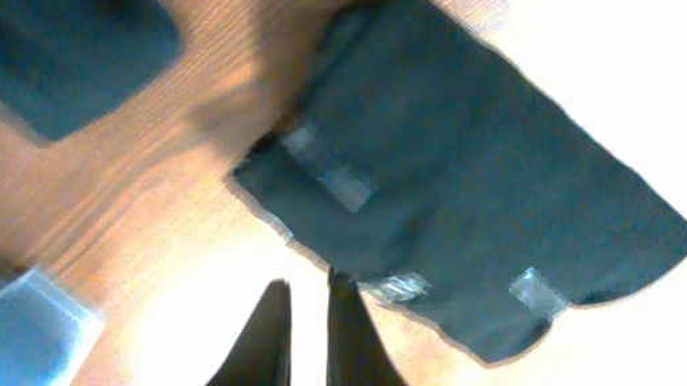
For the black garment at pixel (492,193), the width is 9.6 cm.
